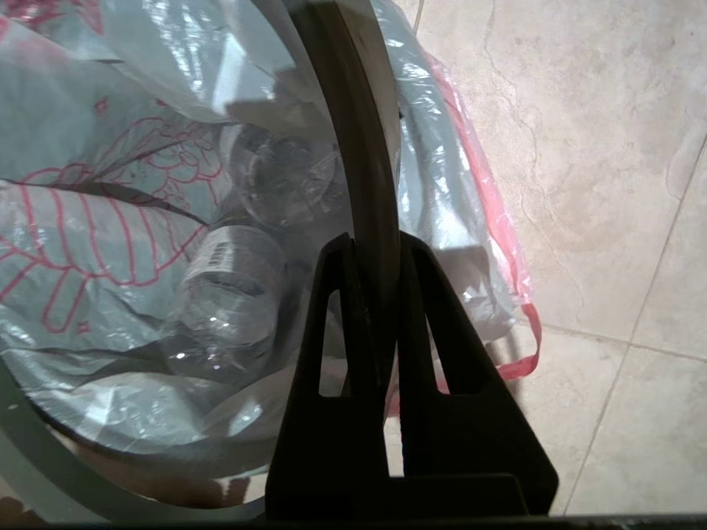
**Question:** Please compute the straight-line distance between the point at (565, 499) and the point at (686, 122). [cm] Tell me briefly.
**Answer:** Measured point to point, the point at (565, 499) and the point at (686, 122) are 43.6 centimetres apart.

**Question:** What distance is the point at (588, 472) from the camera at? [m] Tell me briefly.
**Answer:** The z-distance from the camera to the point at (588, 472) is 0.560 metres.

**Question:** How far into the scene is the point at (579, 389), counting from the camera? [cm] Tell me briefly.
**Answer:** The point at (579, 389) sits 53.4 centimetres from the camera.

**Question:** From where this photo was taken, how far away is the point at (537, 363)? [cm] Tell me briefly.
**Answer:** The range from the camera to the point at (537, 363) is 52.7 centimetres.

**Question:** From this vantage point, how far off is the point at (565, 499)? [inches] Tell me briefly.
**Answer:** Looking through the camera, the point at (565, 499) is about 22.4 inches away.

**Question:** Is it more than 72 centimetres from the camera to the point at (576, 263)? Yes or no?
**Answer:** no

